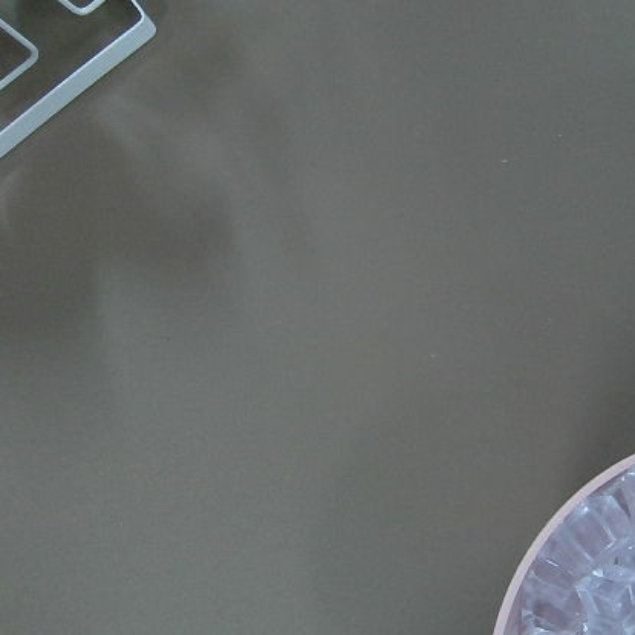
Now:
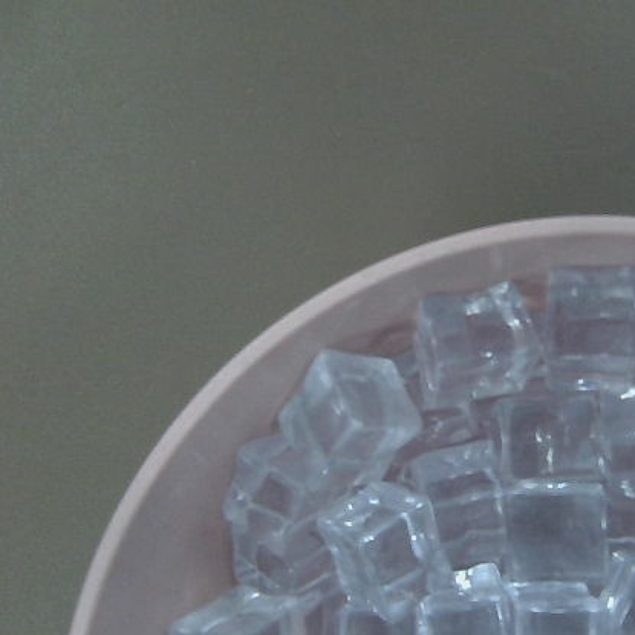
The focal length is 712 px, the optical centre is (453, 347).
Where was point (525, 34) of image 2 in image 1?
out of view
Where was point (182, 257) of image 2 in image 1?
[431, 418]
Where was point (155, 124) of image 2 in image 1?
[405, 334]
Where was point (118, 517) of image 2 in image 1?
[506, 598]
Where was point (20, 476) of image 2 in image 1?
[339, 567]
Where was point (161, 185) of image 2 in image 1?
[413, 373]
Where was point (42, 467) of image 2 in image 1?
[353, 560]
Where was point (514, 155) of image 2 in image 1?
out of view
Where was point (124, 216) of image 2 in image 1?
[391, 394]
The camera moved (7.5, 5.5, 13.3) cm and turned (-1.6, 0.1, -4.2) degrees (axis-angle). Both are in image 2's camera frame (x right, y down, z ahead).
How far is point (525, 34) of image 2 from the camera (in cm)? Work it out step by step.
Same point in image 1: out of view, so can't triangulate
Estimated depth ≈ 23.6 cm
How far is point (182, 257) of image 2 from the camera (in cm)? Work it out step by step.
Same point in image 1: (431, 418)
Lens distortion: small
Without the rotation = (431, 418) rotated by (1.6, -0.1, 4.2) degrees = (425, 396)
Parallax in x = 425 - 182 = 243 px
Pixels from centre = 425 - 453 = -28 px
Depth = (focal length · move right - pixels from centre · move ahead) / parallax = (712 · 7.5 - (-28) · 13.3) / 243 = (5340 - (-372.4)) / 243 = 5712.4 / 243 = 23.5 cm
